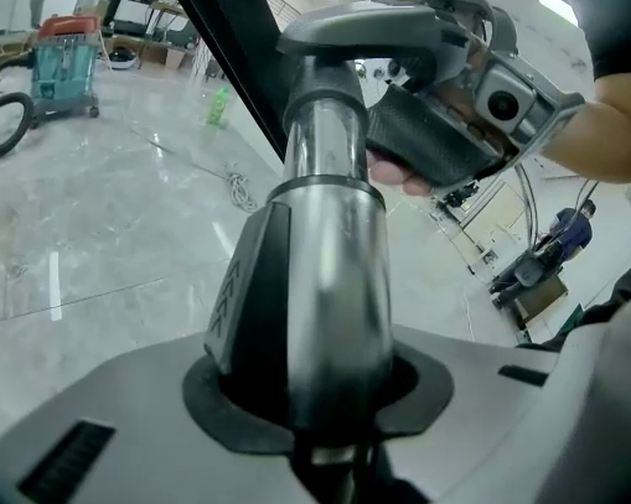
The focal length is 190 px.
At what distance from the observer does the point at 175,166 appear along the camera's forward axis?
51.9 cm

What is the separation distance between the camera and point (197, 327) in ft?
1.03

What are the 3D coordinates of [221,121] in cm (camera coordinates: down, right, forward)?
(-81.7, -61.2, 95.3)

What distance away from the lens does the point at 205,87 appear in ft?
4.48

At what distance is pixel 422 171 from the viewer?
11.1cm

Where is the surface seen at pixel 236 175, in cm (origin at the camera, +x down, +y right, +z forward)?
(-27.0, -28.6, 60.5)

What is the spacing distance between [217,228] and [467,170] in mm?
529

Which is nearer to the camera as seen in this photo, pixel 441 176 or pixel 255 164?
pixel 441 176

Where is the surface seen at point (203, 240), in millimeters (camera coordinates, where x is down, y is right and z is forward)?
(-22, -278, 431)

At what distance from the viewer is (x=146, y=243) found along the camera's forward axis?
337mm

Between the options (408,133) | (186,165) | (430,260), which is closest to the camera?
(408,133)

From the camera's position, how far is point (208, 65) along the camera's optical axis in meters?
1.81

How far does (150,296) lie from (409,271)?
102.9 centimetres

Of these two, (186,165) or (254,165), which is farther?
(254,165)

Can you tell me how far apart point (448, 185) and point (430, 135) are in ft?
0.12

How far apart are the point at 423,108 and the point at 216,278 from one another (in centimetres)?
44.9

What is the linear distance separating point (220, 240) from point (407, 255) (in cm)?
100.1

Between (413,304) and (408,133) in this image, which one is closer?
(408,133)

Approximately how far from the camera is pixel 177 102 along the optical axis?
0.84 metres

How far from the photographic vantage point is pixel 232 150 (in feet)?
2.59

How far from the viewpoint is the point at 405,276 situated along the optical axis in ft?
2.89

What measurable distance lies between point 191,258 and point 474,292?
1958 mm

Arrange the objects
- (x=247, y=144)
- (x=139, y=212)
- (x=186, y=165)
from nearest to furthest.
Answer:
1. (x=139, y=212)
2. (x=186, y=165)
3. (x=247, y=144)
